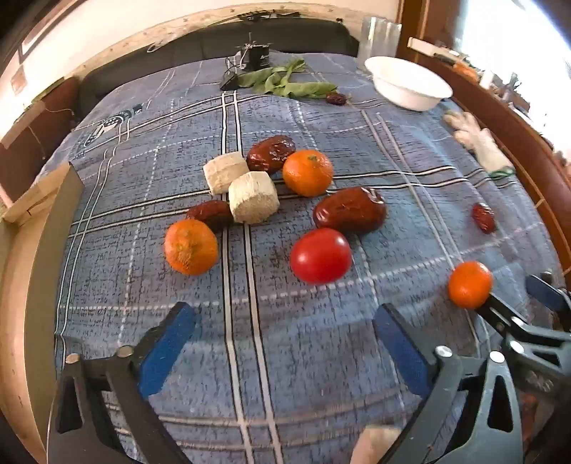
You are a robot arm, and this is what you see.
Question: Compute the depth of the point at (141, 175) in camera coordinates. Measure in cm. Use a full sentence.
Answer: Seen from the camera, the point at (141, 175) lies at a depth of 17 centimetres.

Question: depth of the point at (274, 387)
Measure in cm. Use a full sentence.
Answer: From the lens, the point at (274, 387) is about 9 centimetres away.

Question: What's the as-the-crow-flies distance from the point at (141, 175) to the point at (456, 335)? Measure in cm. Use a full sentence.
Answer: In the real scene, the point at (141, 175) and the point at (456, 335) are separated by 29 centimetres, point to point.

